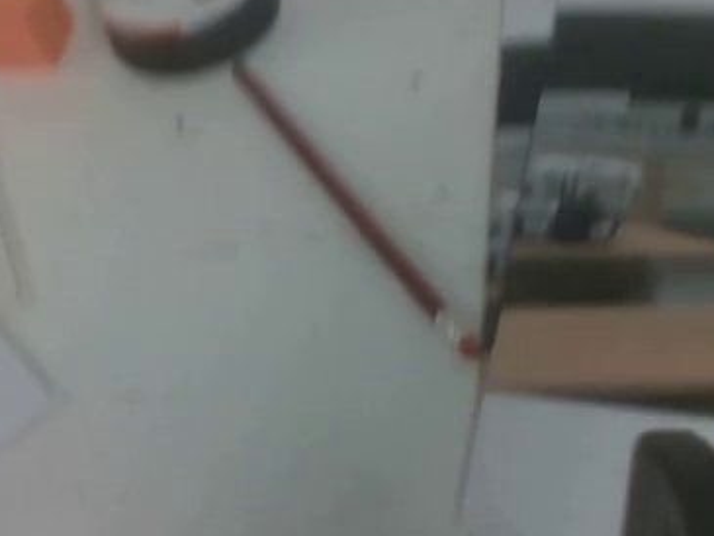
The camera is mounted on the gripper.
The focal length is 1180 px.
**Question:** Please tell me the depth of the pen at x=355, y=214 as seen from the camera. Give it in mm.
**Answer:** 464 mm

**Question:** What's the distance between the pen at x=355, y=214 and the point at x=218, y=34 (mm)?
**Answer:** 114 mm

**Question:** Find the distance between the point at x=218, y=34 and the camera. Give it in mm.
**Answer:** 517 mm

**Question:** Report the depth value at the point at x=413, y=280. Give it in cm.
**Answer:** 44 cm

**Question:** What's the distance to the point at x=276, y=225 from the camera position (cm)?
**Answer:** 47 cm

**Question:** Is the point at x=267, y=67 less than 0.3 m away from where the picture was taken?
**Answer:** No

